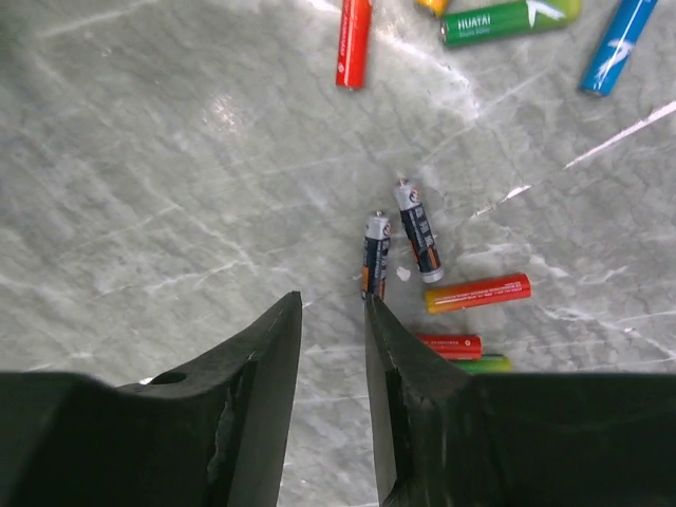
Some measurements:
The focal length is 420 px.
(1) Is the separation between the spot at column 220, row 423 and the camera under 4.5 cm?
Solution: No.
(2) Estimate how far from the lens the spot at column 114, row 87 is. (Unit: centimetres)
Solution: 15.6
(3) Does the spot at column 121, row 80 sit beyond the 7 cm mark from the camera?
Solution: Yes.
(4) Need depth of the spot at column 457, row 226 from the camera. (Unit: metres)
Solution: 0.170
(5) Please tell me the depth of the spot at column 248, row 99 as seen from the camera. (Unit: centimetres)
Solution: 15.6
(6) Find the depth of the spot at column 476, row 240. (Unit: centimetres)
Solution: 17.2
